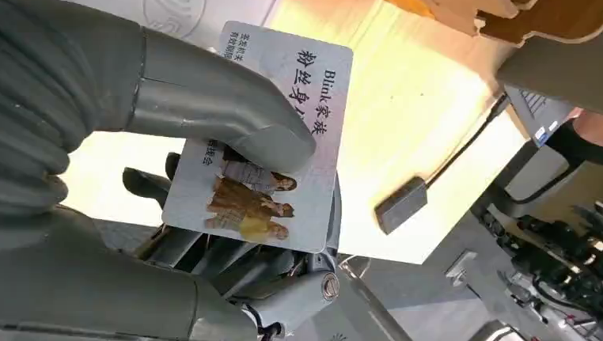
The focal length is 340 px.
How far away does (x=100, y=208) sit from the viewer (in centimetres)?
24.1

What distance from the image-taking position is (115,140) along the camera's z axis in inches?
8.68

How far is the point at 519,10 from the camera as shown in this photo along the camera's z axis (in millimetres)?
168

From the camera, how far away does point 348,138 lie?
0.330 meters
